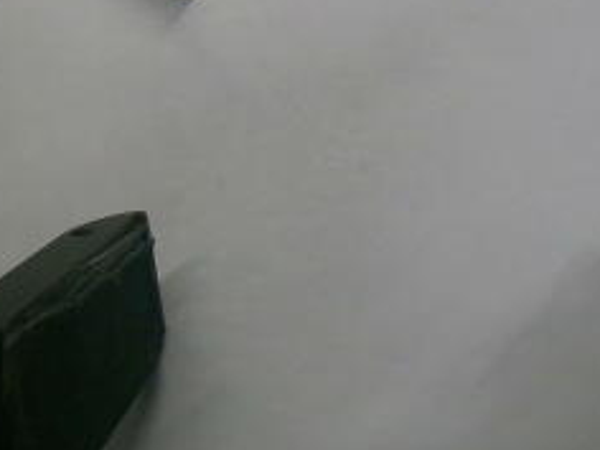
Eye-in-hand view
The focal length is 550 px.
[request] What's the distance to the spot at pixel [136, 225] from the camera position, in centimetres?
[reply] 9.0
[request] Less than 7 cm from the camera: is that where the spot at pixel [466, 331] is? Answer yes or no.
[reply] no
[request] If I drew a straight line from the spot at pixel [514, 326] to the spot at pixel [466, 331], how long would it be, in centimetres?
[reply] 0.9
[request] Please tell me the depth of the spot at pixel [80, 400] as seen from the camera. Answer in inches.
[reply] 2.9
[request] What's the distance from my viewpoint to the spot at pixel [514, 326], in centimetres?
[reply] 9.9
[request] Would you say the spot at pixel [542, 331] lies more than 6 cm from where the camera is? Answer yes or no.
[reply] yes
